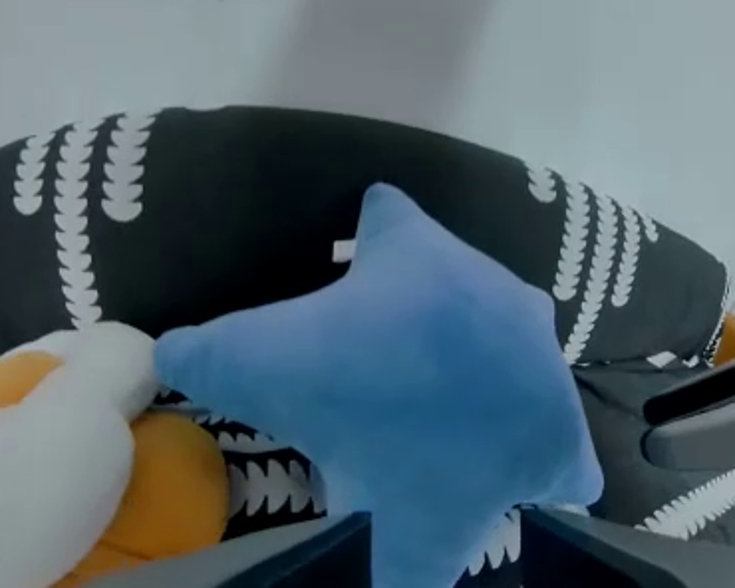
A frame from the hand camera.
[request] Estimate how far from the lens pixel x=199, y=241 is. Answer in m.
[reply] Roughly 0.291 metres.
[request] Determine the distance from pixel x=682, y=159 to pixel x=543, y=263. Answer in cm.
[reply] About 42.8 centimetres, straight-line.
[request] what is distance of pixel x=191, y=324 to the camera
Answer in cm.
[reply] 30.6 centimetres from the camera.
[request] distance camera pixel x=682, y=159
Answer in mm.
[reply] About 380 millimetres.
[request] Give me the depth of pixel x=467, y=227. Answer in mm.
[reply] Pixel x=467, y=227 sits about 328 millimetres away.
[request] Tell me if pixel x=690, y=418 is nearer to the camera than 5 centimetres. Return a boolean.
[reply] False
